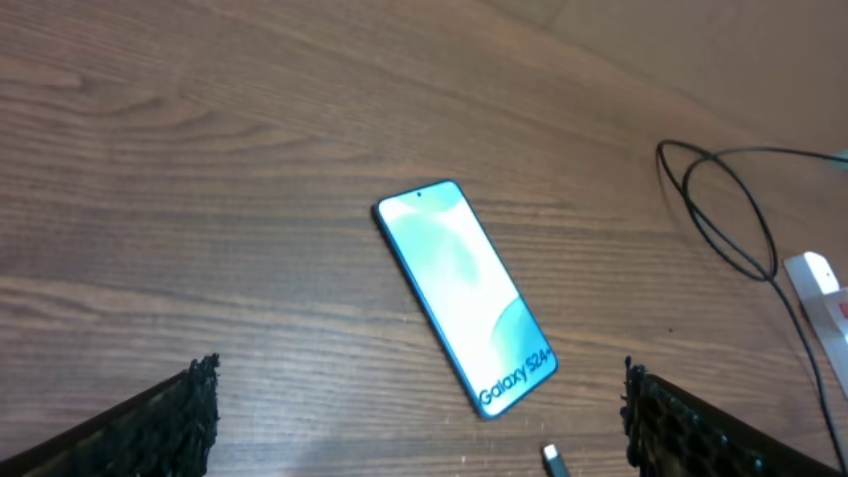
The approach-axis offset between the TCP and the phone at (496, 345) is 15.5 cm.
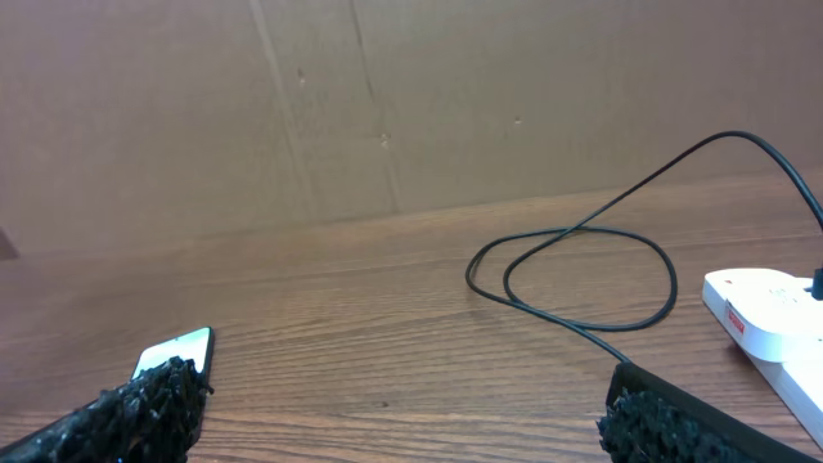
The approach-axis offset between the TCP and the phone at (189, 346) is 26.8 cm.
